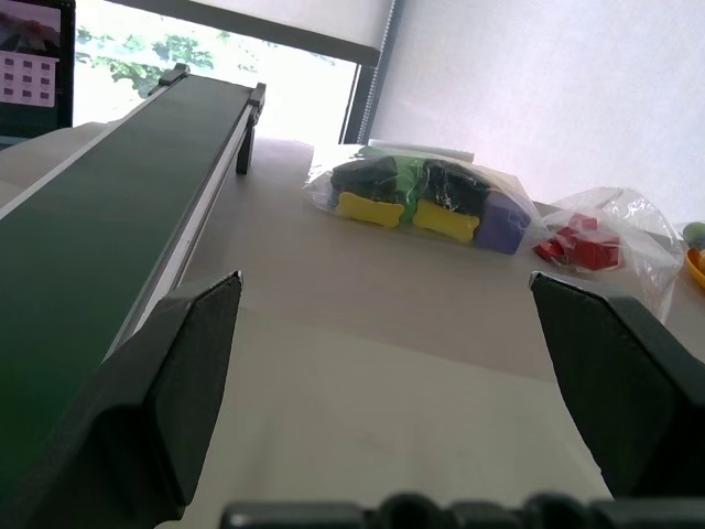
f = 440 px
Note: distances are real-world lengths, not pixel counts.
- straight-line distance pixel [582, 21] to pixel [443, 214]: 51.4 centimeters
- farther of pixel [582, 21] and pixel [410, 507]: Pixel [582, 21]
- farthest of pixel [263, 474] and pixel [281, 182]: Pixel [281, 182]
